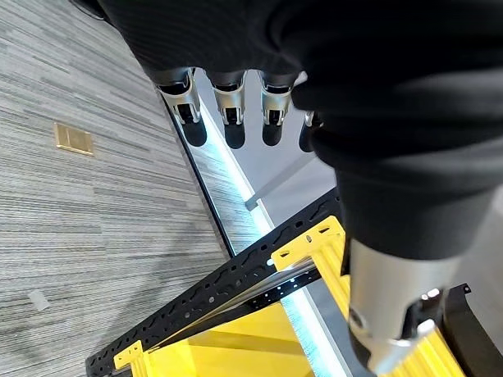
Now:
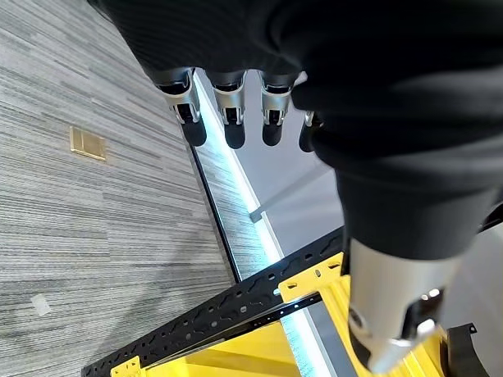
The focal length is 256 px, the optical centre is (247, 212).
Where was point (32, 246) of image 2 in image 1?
[25, 243]
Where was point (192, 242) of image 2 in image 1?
[188, 232]
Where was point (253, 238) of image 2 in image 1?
[250, 225]
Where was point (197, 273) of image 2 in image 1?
[195, 262]
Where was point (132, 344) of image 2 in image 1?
[133, 329]
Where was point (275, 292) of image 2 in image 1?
[268, 263]
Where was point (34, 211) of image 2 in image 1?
[24, 208]
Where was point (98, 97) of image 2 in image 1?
[81, 91]
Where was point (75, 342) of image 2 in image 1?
[76, 335]
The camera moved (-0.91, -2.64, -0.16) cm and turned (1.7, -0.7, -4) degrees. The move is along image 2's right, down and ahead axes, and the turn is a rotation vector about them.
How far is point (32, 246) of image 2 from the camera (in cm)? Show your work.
Match in image 1: (25, 243)
Lens distortion: small
Corrected for the turn = (25, 243) rotated by (-1.7, 0.7, 4) degrees = (28, 235)
Shift in y = 235 − 246 = -11 px
Pixels from centre = 235 − 212 = 23 px
Depth = (focal length × move down − pixels from centre × move ahead) / shift = (256 × (-2.64) − 23 × (-0.16)) / (-11) = (-675.84 − (-3.68)) / (-11) = -672.16 / (-11) = 61.1 cm
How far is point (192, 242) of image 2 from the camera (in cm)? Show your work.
Match in image 1: (188, 232)
Lens distortion: small
Corrected for the turn = (188, 232) rotated by (-1.7, 0.7, 4) degrees = (190, 236)
Shift in y = 236 − 242 = -6 px, too small to triangulate
Estimated depth ≈ 102.3 cm
